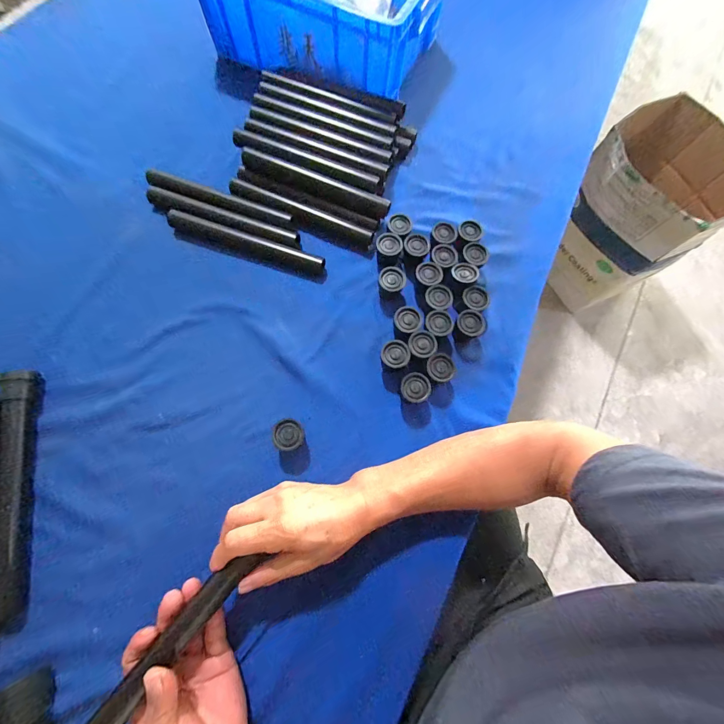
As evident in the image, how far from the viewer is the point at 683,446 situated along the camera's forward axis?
41.77 inches

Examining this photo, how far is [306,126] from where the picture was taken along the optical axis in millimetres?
464

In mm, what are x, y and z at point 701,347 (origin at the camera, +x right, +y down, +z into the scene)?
(1269, -52, 1166)

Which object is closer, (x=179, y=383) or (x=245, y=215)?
(x=179, y=383)

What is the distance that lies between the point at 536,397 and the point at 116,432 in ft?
3.779

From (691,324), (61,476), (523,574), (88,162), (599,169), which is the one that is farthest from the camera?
(691,324)

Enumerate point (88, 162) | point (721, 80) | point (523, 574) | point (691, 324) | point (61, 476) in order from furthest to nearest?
1. point (721, 80)
2. point (691, 324)
3. point (88, 162)
4. point (523, 574)
5. point (61, 476)

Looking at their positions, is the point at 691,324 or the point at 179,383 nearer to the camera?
the point at 179,383

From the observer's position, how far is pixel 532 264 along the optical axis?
452 mm

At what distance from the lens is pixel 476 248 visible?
0.419 meters

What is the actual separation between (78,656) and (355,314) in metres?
0.456

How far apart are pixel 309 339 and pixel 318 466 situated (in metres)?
0.157

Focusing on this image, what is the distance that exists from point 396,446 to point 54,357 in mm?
424

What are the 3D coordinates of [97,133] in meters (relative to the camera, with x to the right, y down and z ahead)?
(-0.427, -0.369, 0.503)

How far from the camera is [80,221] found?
0.433m

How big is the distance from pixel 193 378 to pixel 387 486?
0.269 metres

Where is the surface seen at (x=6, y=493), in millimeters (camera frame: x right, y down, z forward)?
(-377, 140, 331)

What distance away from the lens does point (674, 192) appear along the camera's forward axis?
96.6cm

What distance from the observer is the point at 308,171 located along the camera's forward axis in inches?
17.16

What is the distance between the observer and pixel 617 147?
31.08 inches

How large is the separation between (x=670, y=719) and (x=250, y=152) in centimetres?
63.8

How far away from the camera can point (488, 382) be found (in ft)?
1.315

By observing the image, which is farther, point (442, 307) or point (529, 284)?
point (529, 284)
